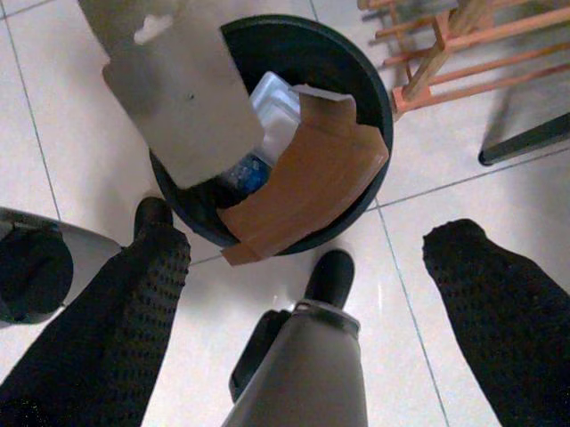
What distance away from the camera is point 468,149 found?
0.57 metres

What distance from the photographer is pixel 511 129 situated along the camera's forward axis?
1.848 ft

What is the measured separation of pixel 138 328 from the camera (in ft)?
0.23

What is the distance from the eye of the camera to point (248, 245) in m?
0.36

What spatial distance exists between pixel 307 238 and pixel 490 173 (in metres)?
0.38

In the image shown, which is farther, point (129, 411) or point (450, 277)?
point (450, 277)

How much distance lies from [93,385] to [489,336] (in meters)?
0.07

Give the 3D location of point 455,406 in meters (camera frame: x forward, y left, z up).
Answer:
(0.559, -0.274, -0.309)

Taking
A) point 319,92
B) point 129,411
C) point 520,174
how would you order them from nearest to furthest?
1. point 129,411
2. point 319,92
3. point 520,174

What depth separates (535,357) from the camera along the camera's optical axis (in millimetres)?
61

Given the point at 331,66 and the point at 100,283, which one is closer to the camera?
the point at 100,283

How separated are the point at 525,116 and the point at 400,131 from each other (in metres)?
0.20

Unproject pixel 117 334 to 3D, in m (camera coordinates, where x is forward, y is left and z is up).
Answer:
(0.062, 0.029, -0.022)

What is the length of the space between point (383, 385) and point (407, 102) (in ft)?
1.44

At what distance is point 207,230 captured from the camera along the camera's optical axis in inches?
14.83

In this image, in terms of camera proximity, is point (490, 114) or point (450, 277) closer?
point (450, 277)

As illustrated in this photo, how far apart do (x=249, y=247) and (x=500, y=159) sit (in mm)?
412

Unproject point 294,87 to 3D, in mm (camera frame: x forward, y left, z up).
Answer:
(417, -14, 144)

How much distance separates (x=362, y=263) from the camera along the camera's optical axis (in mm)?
580

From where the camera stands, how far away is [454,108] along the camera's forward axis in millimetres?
574

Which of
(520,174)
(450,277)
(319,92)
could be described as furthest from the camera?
(520,174)

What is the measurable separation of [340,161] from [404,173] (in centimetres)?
24.5

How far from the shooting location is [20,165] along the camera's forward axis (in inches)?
25.14
